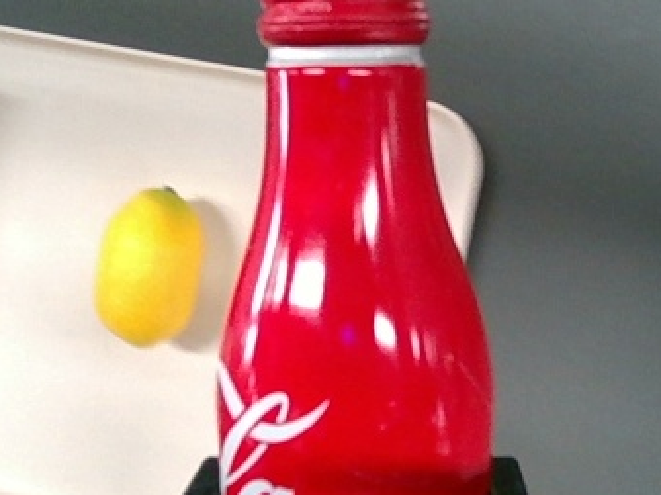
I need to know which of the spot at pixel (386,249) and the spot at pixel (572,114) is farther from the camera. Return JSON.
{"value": "spot at pixel (572,114)"}
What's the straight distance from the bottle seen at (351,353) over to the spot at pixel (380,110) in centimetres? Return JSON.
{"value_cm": 3.5}
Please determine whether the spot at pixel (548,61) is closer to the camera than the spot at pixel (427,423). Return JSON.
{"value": false}
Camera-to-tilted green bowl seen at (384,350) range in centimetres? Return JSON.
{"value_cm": null}
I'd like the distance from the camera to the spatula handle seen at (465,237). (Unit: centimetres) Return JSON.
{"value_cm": null}
